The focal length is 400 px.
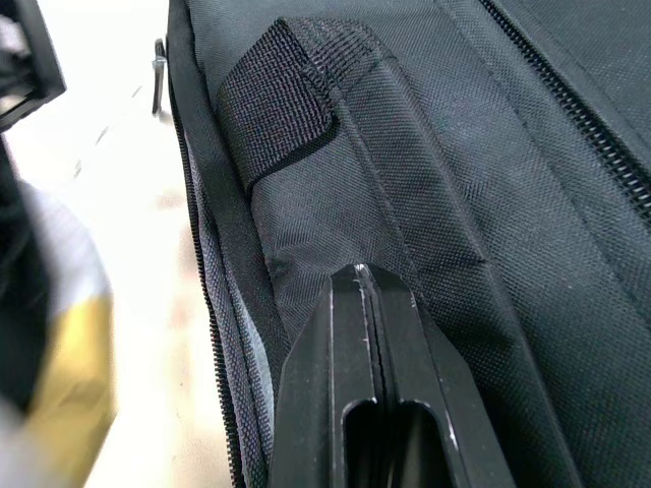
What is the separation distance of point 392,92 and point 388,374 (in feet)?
0.258

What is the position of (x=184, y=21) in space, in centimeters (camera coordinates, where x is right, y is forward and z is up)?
(-6.2, 17.3, 9.7)

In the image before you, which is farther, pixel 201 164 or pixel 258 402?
pixel 201 164

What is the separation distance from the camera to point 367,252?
106 mm

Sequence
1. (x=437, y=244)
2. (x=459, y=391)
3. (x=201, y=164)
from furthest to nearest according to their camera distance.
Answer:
1. (x=201, y=164)
2. (x=437, y=244)
3. (x=459, y=391)

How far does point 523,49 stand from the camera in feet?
0.364

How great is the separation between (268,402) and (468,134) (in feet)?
0.273

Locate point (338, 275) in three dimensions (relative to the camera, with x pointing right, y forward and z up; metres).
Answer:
(0.003, 0.084, -0.007)

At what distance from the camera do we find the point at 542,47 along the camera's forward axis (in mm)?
109

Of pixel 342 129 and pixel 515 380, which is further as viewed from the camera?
pixel 342 129

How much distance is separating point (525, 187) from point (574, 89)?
0.109 feet

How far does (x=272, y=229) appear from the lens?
0.124m

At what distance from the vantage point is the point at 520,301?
0.081 m

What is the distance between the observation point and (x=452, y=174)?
0.095 metres

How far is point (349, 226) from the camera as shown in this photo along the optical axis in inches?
4.37

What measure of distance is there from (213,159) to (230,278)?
47 mm

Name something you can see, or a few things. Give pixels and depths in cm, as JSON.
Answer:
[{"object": "handle", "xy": [279, 118], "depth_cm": 12.7}]

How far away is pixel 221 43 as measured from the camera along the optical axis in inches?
5.97
